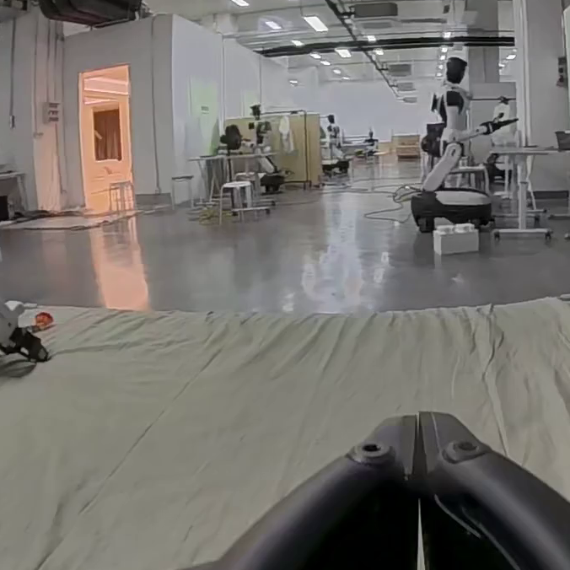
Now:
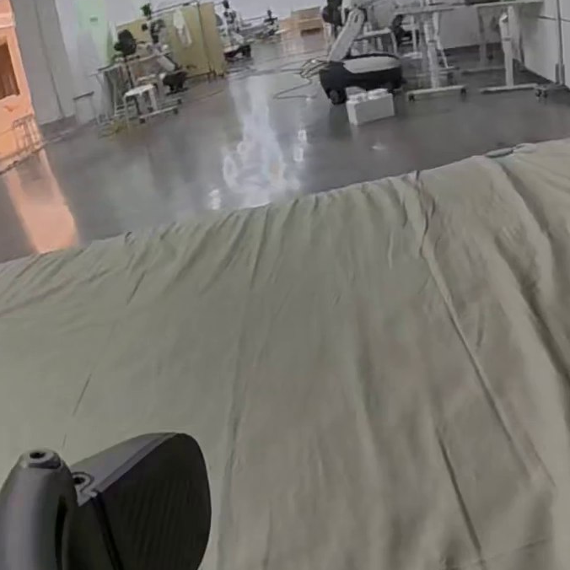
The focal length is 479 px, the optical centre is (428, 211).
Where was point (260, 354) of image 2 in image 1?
[317, 440]
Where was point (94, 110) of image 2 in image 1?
[190, 193]
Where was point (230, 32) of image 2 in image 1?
[331, 146]
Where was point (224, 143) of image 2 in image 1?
[308, 251]
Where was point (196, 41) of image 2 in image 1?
[297, 149]
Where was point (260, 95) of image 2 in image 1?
[350, 212]
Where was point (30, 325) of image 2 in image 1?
[102, 367]
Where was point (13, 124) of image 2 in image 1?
[110, 186]
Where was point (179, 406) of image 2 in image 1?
[232, 469]
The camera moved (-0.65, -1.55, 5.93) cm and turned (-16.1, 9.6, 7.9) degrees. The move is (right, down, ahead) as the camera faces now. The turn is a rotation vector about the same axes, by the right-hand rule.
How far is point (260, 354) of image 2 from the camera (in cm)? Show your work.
Same point in image 1: (317, 440)
Lens distortion: too large to triangulate
Depth by eye: about 52.8 cm
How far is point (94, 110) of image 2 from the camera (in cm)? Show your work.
Same point in image 1: (190, 193)
Lens distortion: too large to triangulate
Depth by eye: about 541.5 cm
